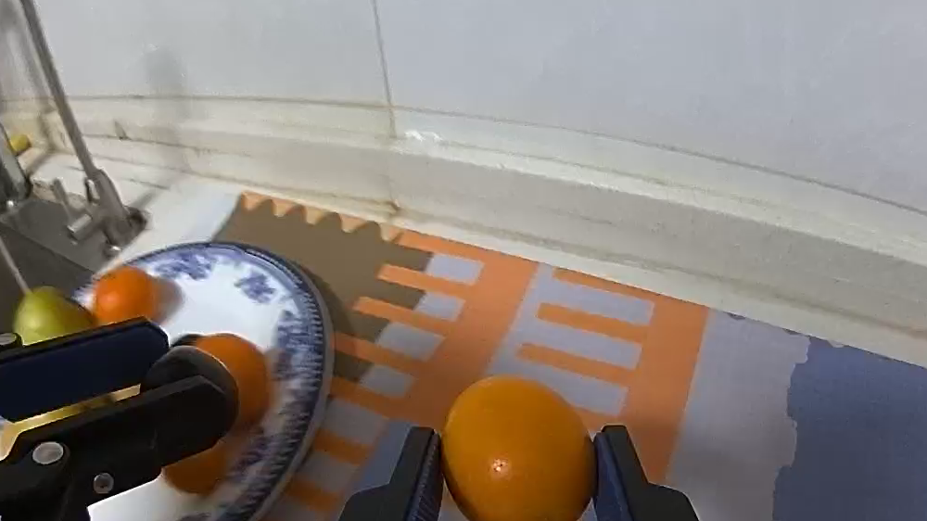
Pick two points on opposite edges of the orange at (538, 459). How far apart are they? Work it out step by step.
Physical size: about 3.0 cm
Endpoints: (443, 459), (593, 459)
Apparent size = 593 - 443 = 150 px
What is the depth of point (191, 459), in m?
0.187
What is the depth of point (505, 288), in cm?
27.8
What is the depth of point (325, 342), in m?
0.240
